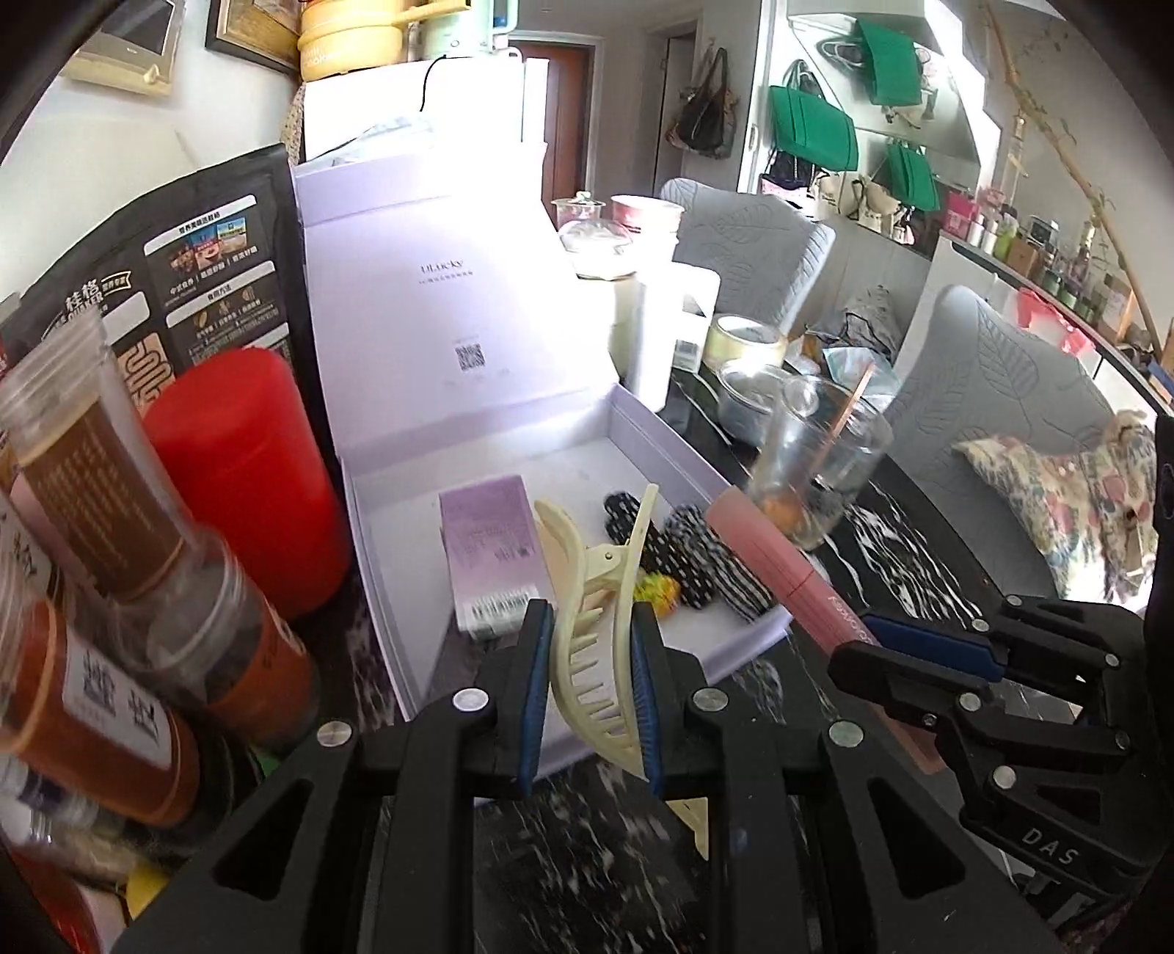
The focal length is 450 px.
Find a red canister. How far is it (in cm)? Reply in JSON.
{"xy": [235, 478], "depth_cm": 16.6}
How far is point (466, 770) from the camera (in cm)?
6.5
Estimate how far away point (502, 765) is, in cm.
6.7
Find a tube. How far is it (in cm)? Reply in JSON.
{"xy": [778, 566], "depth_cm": 13.3}
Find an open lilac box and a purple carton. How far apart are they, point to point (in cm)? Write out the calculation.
Open lilac box: pixel (412, 588), depth: about 27.1 cm
Purple carton: pixel (489, 551), depth: about 22.9 cm
Offset across the image: about 6.8 cm
Depth offset = 27.1 - 22.9 = 4.2 cm
Distance = sqrt(offset across the image^2 + depth offset^2) = sqrt(6.8^2 + 4.2^2) = 8.0 cm
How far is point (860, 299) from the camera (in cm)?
165.7
